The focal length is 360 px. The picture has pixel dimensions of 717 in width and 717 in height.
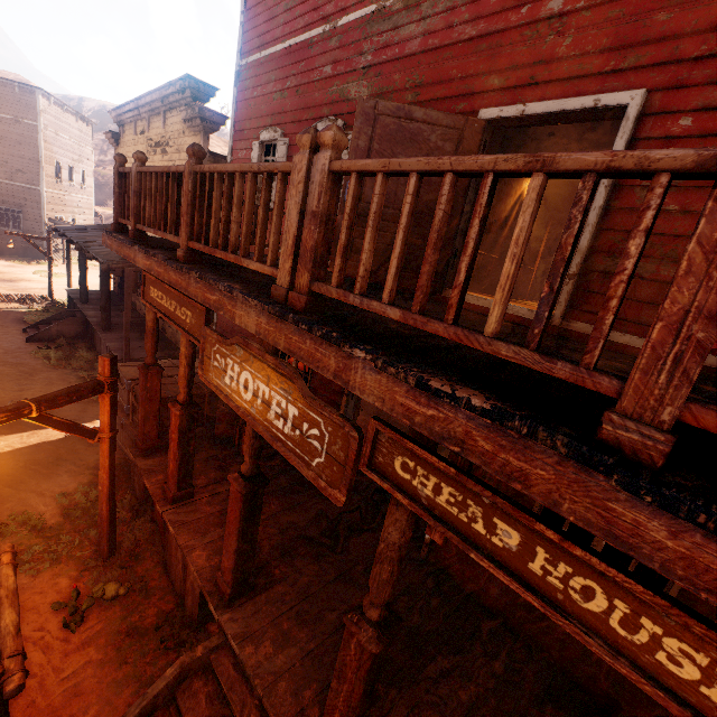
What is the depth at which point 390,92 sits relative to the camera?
561 cm

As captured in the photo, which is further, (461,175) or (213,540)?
(213,540)

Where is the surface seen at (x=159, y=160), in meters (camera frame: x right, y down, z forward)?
(-6.96, -6.92, 12.55)

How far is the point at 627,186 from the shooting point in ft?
11.9

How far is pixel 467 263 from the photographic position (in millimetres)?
1581

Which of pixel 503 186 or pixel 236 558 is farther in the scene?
pixel 503 186

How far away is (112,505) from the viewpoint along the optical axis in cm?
535

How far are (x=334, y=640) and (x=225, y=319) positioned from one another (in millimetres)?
8072

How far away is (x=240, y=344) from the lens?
276cm

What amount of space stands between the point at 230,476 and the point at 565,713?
4.53 meters

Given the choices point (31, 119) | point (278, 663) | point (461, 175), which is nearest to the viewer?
point (461, 175)

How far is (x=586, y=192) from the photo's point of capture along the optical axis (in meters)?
1.25

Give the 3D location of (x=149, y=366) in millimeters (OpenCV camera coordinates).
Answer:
(-3709, 149, 6363)

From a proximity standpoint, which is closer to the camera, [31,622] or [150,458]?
[31,622]

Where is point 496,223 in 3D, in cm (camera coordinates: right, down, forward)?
(304, -296, 787)

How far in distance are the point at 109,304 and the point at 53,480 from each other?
7.32 metres

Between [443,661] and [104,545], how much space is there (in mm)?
5088

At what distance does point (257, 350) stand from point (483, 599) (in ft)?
16.1

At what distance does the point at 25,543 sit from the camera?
5.61 m

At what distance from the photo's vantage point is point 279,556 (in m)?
5.16

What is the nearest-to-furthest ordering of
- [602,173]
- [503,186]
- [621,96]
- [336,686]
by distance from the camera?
[602,173] < [336,686] < [621,96] < [503,186]

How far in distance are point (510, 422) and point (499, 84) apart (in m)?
4.94

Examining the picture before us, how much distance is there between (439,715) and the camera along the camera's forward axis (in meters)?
3.70
